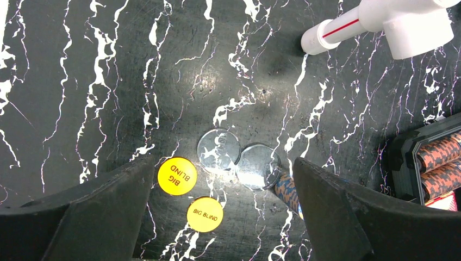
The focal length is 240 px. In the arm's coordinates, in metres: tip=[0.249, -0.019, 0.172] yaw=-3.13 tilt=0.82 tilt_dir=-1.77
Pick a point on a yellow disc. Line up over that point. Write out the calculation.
Yellow disc: pixel (176, 171)
Spot straight below the gripper: (197, 136)
Offset right in the image ~ -0.027 m
Offset up in the image ~ -0.044 m
Image right, in the arm's axes = (cos(yaw), sin(yaw)) = (cos(-3.13), sin(-3.13)) = (-1.000, -0.012)
Image up, in the arm's axes = (-sin(yaw), cos(yaw)) = (0.012, -1.000)
Move = offset right * image right + offset up * image up = -0.027 * (-1.000, -0.012) + (-0.044) * (0.012, -1.000) = (0.026, 0.044) m
Goal = tip + move = (0.249, -0.019) + (0.026, 0.044) = (0.275, 0.025) m
Length of the move = sqrt(0.026**2 + 0.044**2) = 0.051 m
Lined up before the move (within 0.02 m)? 0.051 >= 0.02, so no
